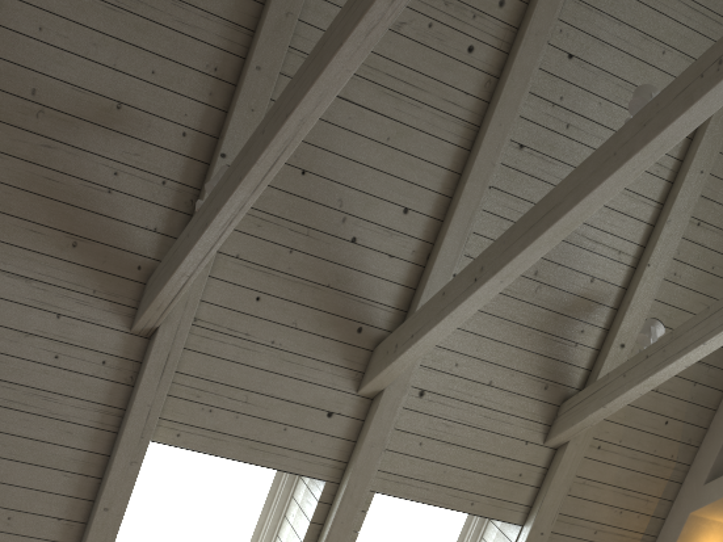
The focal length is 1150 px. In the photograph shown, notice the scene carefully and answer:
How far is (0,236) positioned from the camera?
101 inches

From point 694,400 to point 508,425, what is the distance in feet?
2.01

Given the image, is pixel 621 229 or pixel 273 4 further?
pixel 621 229

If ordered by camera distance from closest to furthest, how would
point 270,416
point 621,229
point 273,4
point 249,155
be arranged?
point 249,155
point 273,4
point 270,416
point 621,229

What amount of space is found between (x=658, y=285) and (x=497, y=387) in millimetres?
522

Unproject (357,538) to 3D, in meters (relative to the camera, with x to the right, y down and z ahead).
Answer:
(-0.01, 0.79, 3.37)

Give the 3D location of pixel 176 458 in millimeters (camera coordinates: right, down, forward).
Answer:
(-501, 508, 3114)

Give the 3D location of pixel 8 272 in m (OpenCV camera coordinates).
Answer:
(-0.77, 0.01, 2.60)

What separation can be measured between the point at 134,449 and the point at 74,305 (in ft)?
1.22

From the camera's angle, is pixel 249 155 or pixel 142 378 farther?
pixel 142 378

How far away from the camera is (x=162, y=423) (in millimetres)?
2804

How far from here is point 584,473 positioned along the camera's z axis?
327 cm

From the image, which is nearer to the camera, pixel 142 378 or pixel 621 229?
pixel 142 378

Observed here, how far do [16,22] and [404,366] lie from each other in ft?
3.77

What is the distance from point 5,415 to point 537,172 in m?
1.42

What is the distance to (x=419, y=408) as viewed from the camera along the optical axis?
120 inches

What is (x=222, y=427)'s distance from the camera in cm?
286

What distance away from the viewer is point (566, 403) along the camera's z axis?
10.4 ft

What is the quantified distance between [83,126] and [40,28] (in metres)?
0.21

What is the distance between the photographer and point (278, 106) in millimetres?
2184

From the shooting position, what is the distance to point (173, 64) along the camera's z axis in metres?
2.61

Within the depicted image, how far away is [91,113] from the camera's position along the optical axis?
258cm

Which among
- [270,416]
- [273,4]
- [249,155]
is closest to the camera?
[249,155]
